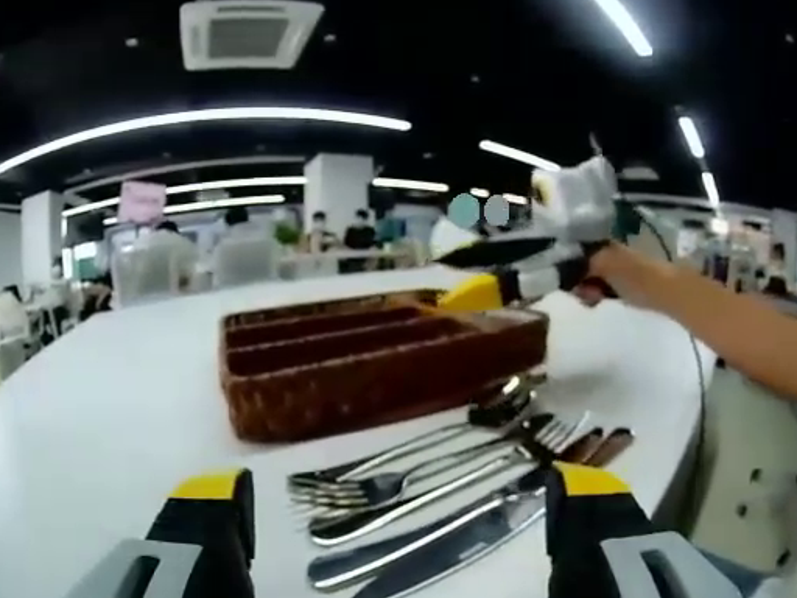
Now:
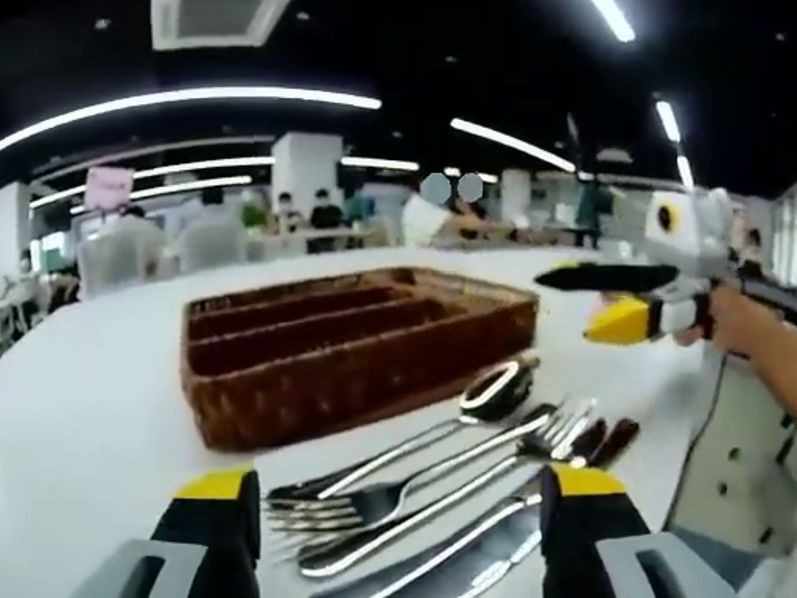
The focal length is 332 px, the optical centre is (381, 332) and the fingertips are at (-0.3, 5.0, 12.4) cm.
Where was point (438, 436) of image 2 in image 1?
[445, 437]
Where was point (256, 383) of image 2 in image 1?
[285, 385]
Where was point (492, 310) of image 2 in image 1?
[503, 328]
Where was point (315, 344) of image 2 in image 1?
[339, 354]
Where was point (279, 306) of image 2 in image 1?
[309, 321]
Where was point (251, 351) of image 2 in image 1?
[281, 357]
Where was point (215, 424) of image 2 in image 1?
[247, 418]
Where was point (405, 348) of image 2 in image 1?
[421, 359]
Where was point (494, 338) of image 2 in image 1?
[504, 354]
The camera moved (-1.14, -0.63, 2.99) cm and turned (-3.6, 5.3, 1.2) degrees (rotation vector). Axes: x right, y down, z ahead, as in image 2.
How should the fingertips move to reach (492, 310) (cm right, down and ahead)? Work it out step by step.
In image 1: (503, 328)
Lens distortion: small
Corrected for the turn = (503, 328) rotated by (3.6, -5.3, -1.2) degrees = (469, 305)
Parallax in x = 469 − 492 = -23 px
Pixels from centre = 469 − 381 = 88 px
Depth = (focal length × move right − pixels from centre × move ahead) / parallax = (332 × (-1.14) − 88 × 2.99) / (-23) = (-378.48 − 263.12) / (-23) = -641.6 / (-23) = 27.9 cm
Right of the camera ≈ 9.8 cm
Down from the camera ≈ -1.9 cm
From the fingertips = (right, down, depth) − fingertips = (9.8, -1.9, 27.9) − (-0.3, 5.0, 12.4) = (10.1, -6.9, 15.5) cm
Between the fingers? no
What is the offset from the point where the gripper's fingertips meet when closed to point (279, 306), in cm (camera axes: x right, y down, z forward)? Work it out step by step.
In image 1: (309, 321)
Lens distortion: small
Corrected for the turn = (309, 321) rotated by (3.6, -5.3, -1.2) degrees = (275, 301)
Parallax in y = 301 − 306 = -5 px, too small to triangulate
Depth by eye ≈ 35.0 cm
Right of the camera ≈ -11.1 cm
Down from the camera ≈ -2.9 cm
From the fingertips = (right, down, depth) − fingertips = (-11.1, -2.9, 35.0) − (-0.3, 5.0, 12.4) = (-10.8, -7.9, 22.6) cm
Between the fingers? no
